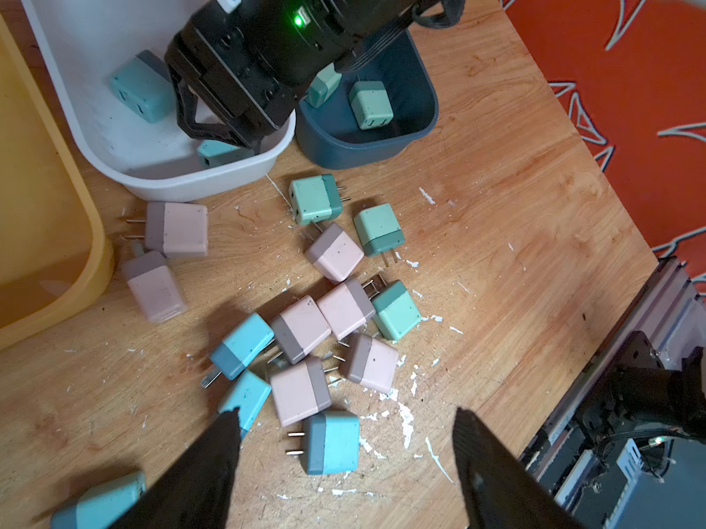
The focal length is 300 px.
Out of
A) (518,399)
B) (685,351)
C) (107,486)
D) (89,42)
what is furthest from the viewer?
(685,351)

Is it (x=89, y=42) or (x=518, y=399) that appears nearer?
(x=89, y=42)

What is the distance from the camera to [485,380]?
1.153ft

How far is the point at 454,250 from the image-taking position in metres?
0.376

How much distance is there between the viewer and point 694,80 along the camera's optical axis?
0.460 m

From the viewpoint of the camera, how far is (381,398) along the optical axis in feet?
0.987

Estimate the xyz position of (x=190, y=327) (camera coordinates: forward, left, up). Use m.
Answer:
(0.251, 0.140, -0.050)

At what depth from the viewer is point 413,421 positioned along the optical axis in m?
0.308

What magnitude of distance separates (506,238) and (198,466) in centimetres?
43.1

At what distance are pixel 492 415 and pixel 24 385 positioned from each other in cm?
42.2

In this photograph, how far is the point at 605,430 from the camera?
1.294 ft

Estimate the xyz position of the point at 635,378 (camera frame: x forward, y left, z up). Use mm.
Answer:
(404, -368, -139)

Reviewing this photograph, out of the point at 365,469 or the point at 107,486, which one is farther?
the point at 365,469

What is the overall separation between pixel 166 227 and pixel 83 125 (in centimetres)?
8.5

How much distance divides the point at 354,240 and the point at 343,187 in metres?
0.058

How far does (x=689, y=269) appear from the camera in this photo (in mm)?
571

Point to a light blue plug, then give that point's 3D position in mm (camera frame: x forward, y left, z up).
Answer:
(331,441), at (249, 19, -137)

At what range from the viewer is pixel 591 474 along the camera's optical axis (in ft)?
1.250
